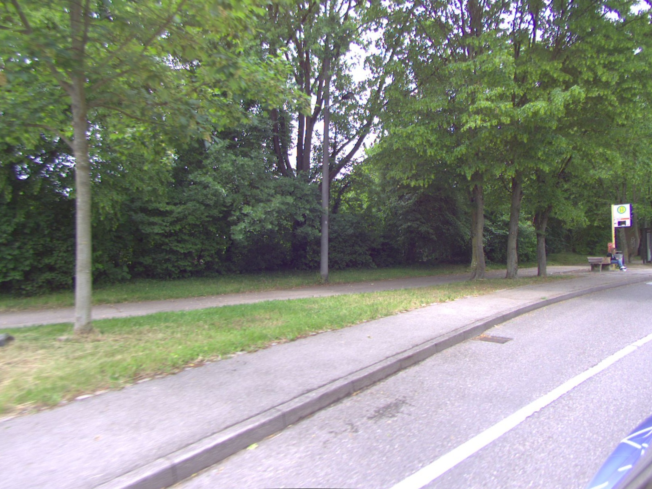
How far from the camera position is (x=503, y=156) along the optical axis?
14.0 metres

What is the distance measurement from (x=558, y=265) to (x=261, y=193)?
20104 mm

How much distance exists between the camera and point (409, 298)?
10221 mm

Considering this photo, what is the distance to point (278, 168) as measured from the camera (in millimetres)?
20795

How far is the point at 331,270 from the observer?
2018cm

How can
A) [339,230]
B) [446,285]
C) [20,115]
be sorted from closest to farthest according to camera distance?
[20,115]
[446,285]
[339,230]

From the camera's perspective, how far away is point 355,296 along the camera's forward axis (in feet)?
34.8

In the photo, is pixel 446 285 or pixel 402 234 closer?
pixel 446 285

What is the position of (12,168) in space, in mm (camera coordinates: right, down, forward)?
(-9596, -2229, 11988)

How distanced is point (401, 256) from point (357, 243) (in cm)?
424

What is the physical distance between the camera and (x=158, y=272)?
1466 centimetres

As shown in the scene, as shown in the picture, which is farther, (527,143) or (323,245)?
(323,245)

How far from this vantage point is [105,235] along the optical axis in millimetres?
12985

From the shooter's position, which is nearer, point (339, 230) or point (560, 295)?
point (560, 295)

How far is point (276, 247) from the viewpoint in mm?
19168

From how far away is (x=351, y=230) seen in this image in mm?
19732

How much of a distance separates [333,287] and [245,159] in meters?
5.36

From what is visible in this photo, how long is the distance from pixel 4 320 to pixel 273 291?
7126mm

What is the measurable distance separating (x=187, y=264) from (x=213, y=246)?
46.6 inches

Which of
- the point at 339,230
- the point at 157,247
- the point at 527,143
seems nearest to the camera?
the point at 527,143

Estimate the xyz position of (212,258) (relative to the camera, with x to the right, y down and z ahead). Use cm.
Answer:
(-454, 55, 1609)

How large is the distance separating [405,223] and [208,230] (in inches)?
439

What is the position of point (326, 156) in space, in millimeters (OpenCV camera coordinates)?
(20, -3469, 16487)
